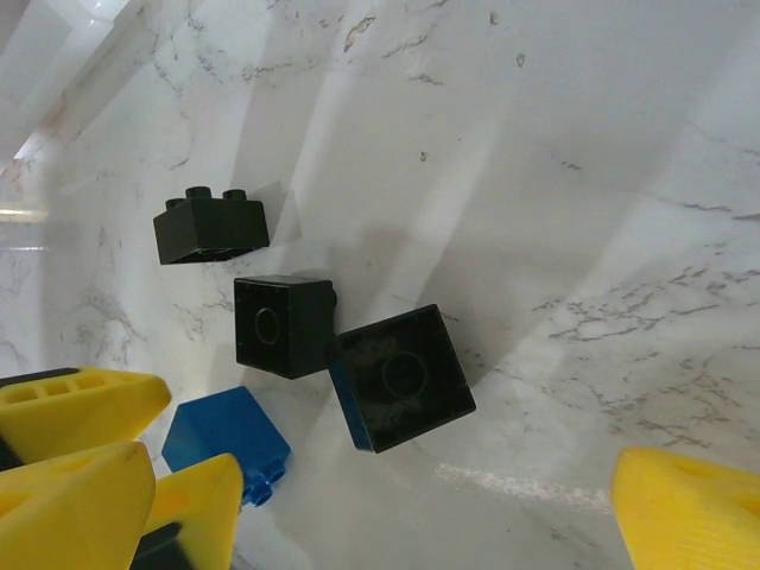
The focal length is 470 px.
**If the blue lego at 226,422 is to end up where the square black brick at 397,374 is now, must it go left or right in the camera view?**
Right

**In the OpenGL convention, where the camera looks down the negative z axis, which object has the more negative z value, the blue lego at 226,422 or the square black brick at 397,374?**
The blue lego

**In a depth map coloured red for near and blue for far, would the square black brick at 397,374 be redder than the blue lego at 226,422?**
Yes

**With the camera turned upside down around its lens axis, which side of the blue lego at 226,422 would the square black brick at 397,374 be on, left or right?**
Left

